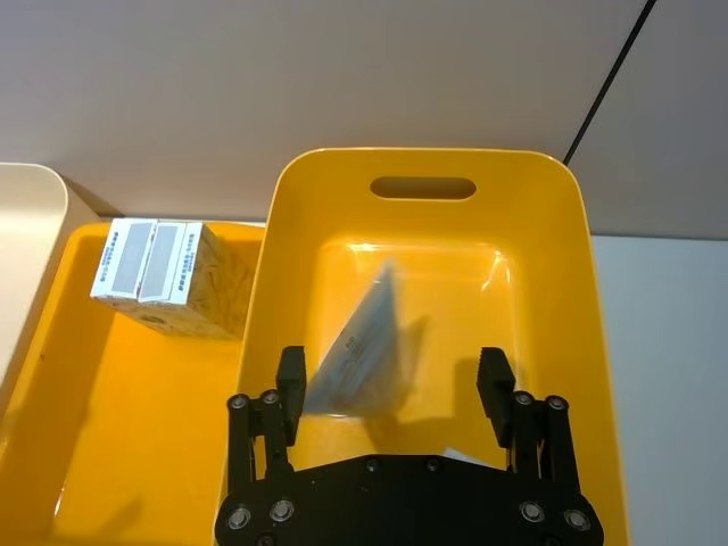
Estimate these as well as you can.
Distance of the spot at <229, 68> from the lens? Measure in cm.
26.5 cm.

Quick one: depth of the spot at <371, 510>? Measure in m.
0.111 m.

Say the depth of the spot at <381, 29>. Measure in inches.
9.1 in.

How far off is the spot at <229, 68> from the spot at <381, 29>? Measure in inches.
3.8 in.

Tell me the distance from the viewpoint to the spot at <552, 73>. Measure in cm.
24.7 cm.

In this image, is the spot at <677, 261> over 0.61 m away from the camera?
Nope.

